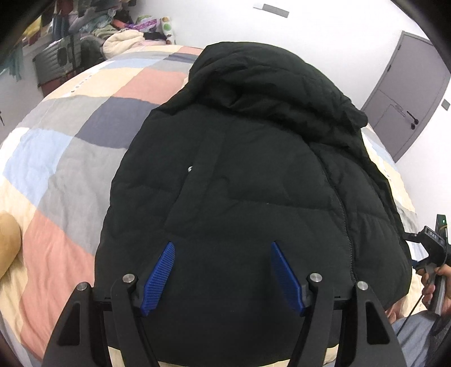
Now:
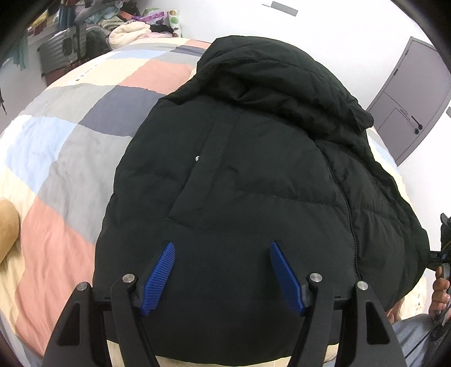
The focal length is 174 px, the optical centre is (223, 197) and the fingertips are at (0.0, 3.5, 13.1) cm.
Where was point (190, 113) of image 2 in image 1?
[183, 123]
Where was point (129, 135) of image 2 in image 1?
[124, 147]
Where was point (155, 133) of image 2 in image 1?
[148, 145]
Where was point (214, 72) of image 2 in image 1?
[205, 80]
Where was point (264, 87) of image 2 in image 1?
[256, 93]
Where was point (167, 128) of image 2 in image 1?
[160, 139]
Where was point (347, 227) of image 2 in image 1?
[343, 230]
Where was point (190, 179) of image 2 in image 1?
[183, 190]
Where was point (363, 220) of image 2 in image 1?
[359, 222]
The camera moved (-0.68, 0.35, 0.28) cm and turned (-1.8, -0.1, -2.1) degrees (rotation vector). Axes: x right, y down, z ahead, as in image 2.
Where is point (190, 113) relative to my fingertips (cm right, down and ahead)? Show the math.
Same point in image 1: (183, 123)
Lens distortion: too large to triangulate
Depth by eye ≈ 23.5 cm
Right of the camera ≈ -5.0 cm
Down from the camera ≈ -12.5 cm
Offset = (right, down, depth) − fingertips = (-5.0, -12.5, 23.5) − (0.0, 3.5, 13.1) = (-5.0, -16.0, 10.4) cm
Between the fingers? no
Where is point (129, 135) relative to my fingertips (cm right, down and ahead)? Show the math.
Same point in image 1: (124, 147)
Lens distortion: too large to triangulate
Depth by eye ≈ 24.3 cm
Right of the camera ≈ -15.6 cm
Down from the camera ≈ -10.3 cm
Offset = (right, down, depth) − fingertips = (-15.6, -10.3, 24.3) − (0.0, 3.5, 13.1) = (-15.6, -13.8, 11.2) cm
Between the fingers? no
